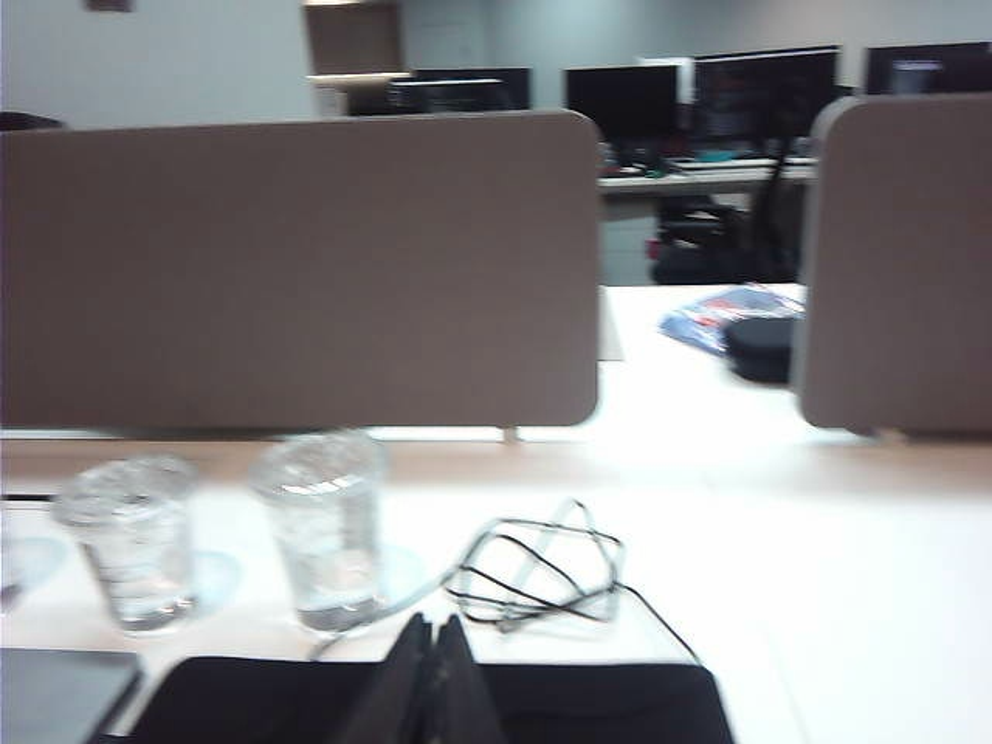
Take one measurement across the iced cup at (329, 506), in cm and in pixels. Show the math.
Actual size ~ 14.0 cm
Edge pixels: (304, 436), (370, 615)
Size in pixels = sqrt((370 - 304)**2 + (615 - 436)**2) = 191 px
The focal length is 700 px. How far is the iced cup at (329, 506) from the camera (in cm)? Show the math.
Distance from the camera = focal length * actual size / size in pixels = 700 * 14.0 / 191 = 51.3 cm
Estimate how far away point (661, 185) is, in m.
3.73
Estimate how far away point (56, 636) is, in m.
0.52
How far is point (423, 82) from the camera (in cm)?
345.0
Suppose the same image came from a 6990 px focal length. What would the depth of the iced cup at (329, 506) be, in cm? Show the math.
Distance from the camera = focal length * actual size / size in pixels = 6990 * 14.0 / 191 = 512.4 cm
